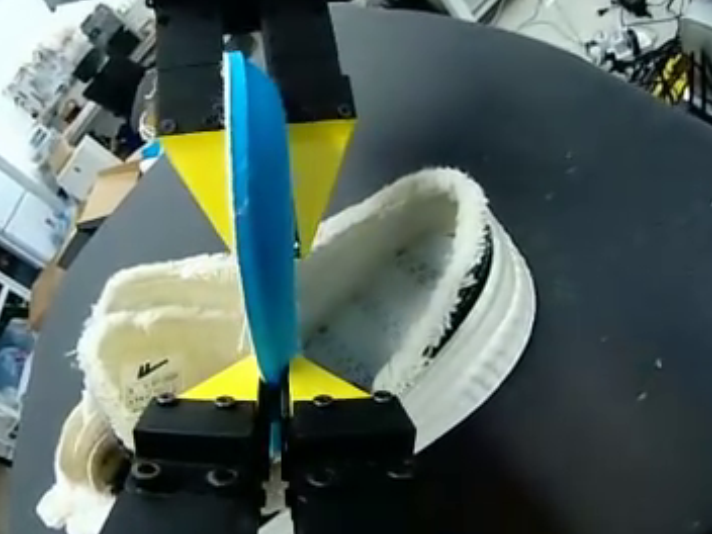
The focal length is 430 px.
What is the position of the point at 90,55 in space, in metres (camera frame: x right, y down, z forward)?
(-1.986, -1.576, 2.486)

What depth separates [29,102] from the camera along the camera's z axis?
3479 mm

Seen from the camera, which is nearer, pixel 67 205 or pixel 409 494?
pixel 409 494

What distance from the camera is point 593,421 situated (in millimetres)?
116

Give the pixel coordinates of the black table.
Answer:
(678, 296)

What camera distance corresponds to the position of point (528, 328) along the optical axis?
13.6cm

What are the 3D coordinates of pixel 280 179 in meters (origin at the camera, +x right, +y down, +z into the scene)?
(-0.014, -0.016, 0.077)

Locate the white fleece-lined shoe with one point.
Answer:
(415,276)

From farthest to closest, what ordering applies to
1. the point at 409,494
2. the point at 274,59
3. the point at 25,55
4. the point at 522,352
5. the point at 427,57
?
1. the point at 25,55
2. the point at 427,57
3. the point at 522,352
4. the point at 274,59
5. the point at 409,494

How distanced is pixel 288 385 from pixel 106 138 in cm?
460.7

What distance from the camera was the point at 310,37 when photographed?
0.117 metres

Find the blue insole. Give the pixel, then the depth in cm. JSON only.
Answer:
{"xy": [268, 304], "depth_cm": 8.7}

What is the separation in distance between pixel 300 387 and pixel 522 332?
0.076 m

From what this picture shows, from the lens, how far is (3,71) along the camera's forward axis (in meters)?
3.144

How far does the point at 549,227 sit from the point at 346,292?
0.085 metres

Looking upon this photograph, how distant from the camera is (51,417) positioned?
0.362 metres

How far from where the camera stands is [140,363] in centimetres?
12.6

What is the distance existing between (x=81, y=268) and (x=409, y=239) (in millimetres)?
600

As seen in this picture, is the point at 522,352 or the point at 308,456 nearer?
the point at 308,456

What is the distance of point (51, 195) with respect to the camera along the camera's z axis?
3.650 metres
